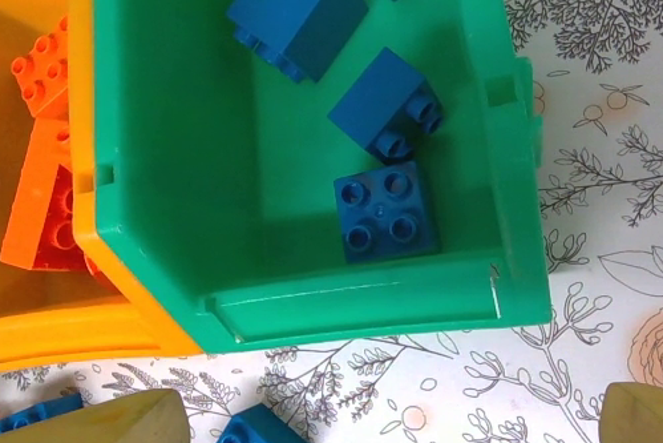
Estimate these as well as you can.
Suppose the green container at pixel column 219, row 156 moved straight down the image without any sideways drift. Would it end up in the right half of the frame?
No.
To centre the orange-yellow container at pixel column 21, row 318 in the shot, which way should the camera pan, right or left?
Left.
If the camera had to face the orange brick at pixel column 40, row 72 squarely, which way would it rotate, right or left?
Left.
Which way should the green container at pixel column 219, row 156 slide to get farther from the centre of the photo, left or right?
Left.
